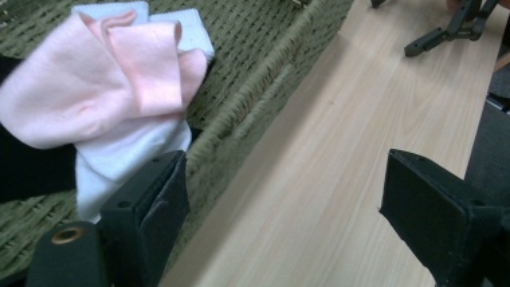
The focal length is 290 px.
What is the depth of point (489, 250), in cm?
6.6
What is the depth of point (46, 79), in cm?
18.4
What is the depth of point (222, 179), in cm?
19.2
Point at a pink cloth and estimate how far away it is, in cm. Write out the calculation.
Position in the image: (99, 82)
Edge pixels: (79, 14), (112, 127)
Apparent size = √((112 - 79)² + (127 - 14)²) = 118 px
True size ≈ 7.5 cm
Distance from the camera = focal length × true size / apparent size = 290 × 7.5 / 118 = 18.4 cm
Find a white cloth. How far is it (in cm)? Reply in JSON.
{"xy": [117, 162], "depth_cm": 18.4}
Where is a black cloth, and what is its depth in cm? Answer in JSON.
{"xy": [14, 169], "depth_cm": 20.3}
